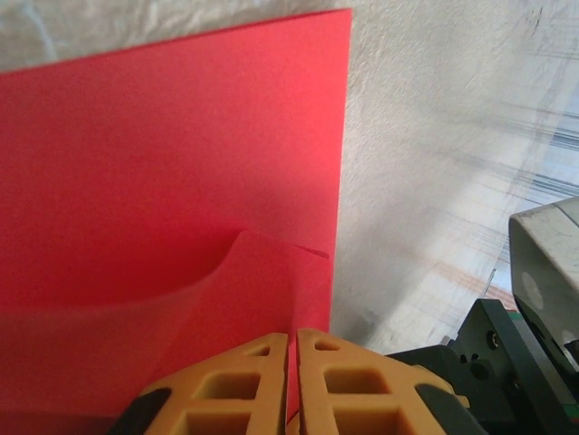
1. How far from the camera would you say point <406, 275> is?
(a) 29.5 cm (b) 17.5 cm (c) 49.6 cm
b
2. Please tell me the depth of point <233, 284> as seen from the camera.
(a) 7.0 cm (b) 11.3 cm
a
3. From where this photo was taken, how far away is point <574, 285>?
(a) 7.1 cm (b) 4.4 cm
a
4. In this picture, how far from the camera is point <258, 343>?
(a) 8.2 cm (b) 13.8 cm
a
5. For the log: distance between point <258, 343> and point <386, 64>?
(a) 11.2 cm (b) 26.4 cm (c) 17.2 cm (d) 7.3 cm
d
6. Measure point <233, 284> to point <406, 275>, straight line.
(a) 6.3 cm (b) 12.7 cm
b
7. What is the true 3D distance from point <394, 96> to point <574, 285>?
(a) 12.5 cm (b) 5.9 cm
b
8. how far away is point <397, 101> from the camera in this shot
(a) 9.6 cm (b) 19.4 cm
a
